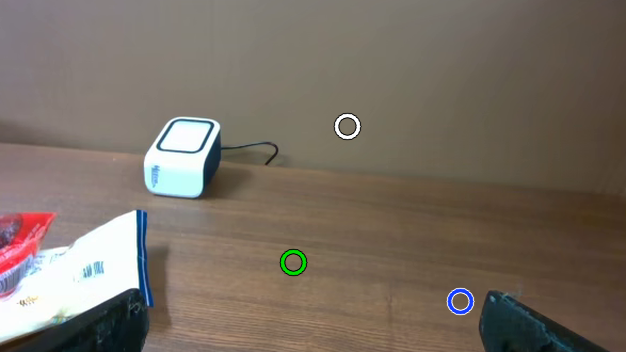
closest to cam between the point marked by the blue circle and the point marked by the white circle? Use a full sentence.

In this photo, of the point marked by the blue circle and the point marked by the white circle, the one closer to the camera is the point marked by the blue circle.

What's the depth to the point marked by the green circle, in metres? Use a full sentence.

The point marked by the green circle sits 0.393m from the camera.

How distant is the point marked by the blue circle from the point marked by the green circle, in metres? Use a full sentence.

From the point marked by the green circle to the point marked by the blue circle it is 0.180m.

